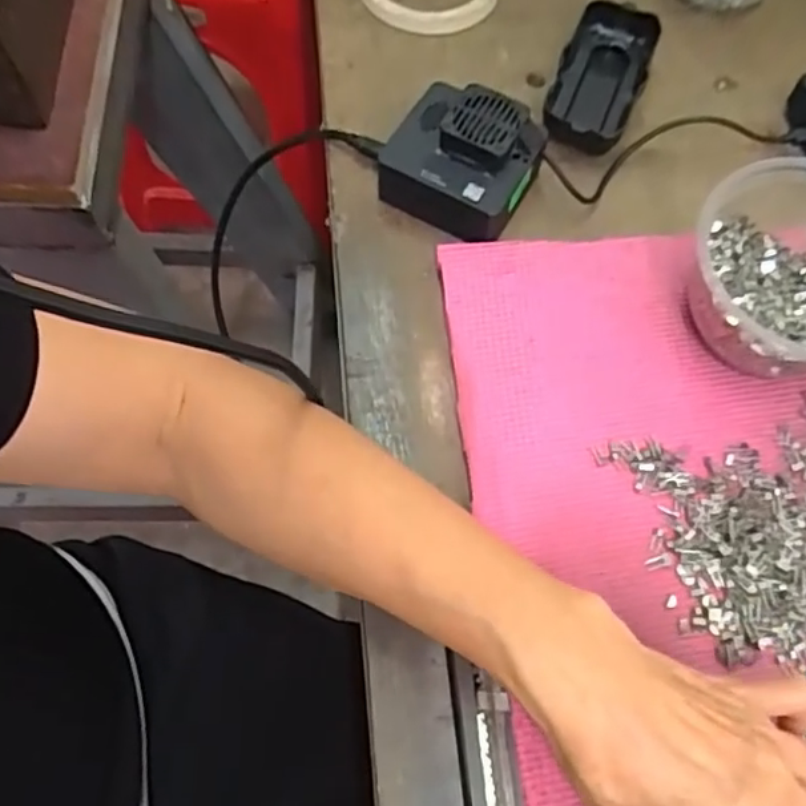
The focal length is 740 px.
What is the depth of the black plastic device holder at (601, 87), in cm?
47.5
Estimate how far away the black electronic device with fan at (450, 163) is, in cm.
43.4
